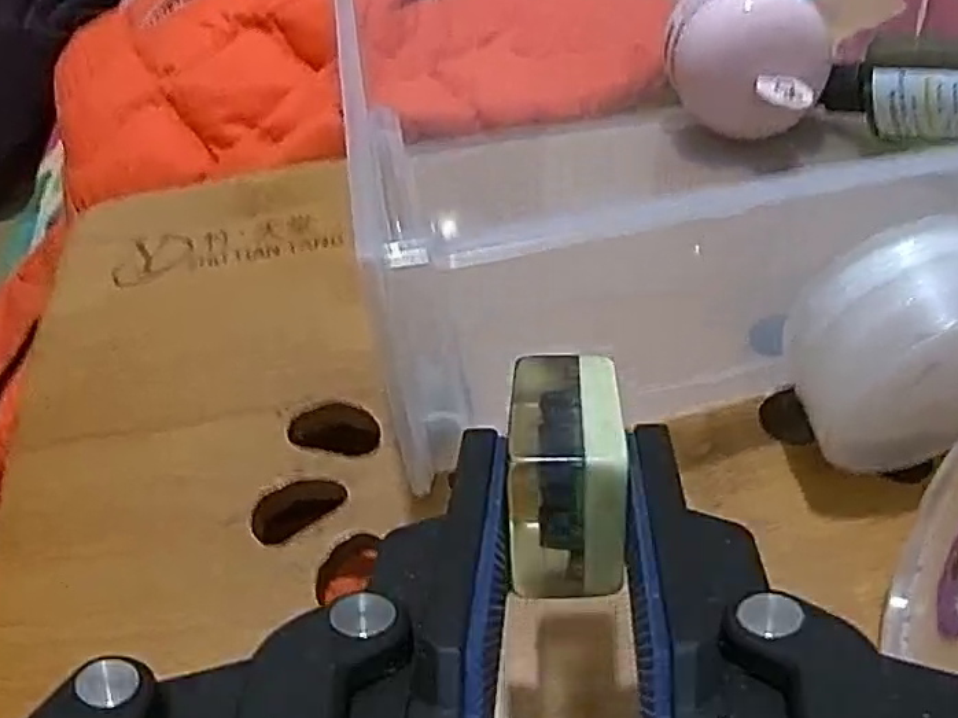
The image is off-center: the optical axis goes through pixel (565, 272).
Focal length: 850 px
xyz of the soap relative to the camera, in cm, axes x forward, y left, z up. (10.1, 0.1, -2.9)
